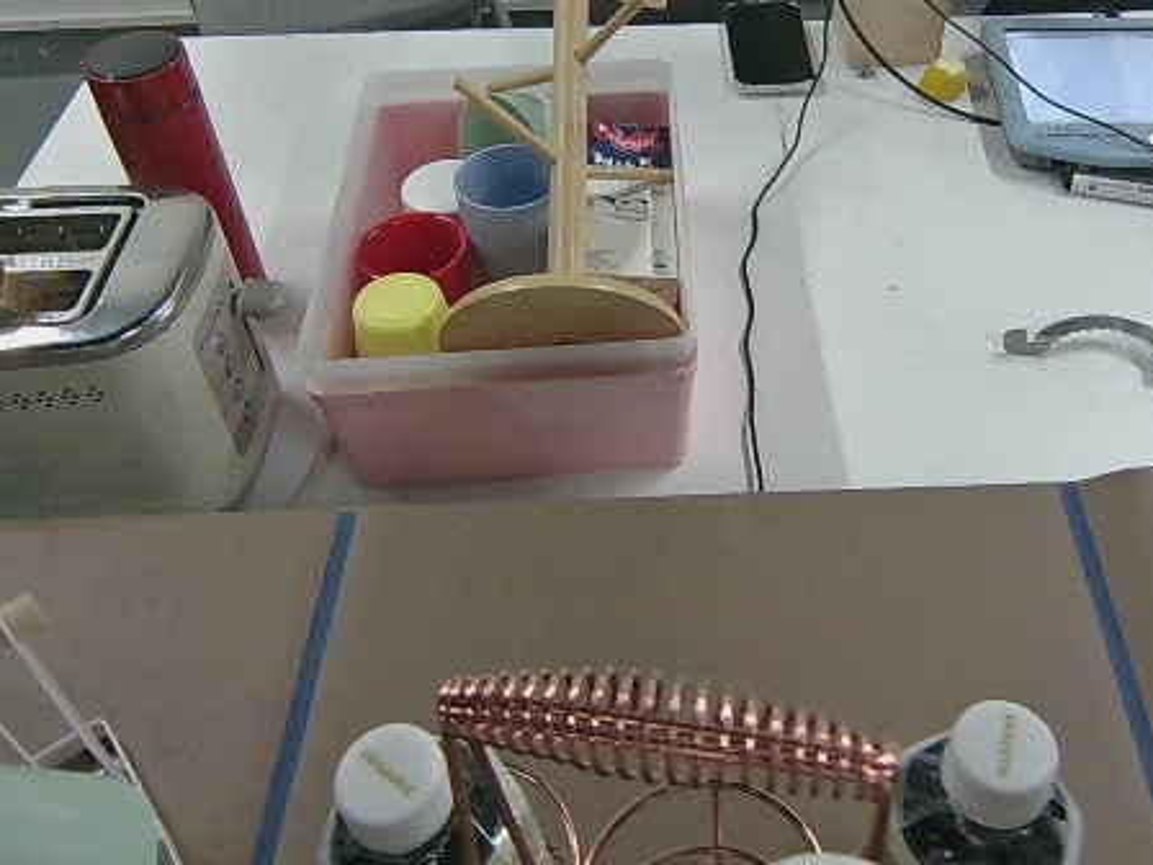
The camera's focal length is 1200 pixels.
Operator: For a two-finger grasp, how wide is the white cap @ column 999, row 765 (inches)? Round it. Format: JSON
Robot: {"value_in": 1}
